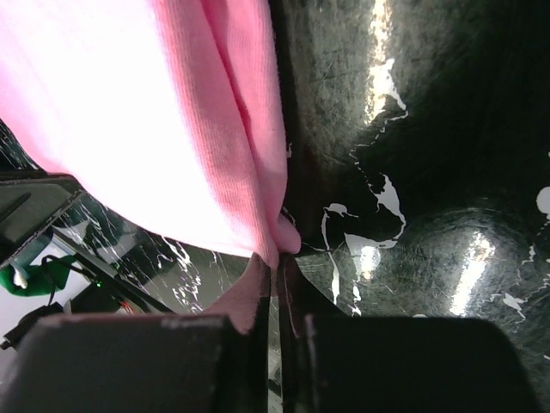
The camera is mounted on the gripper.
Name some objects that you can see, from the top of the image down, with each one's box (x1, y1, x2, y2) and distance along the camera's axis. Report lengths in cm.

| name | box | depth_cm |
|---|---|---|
| black plastic part | [0, 170, 82, 268] | 22.9 |
| green object | [0, 256, 76, 297] | 54.5 |

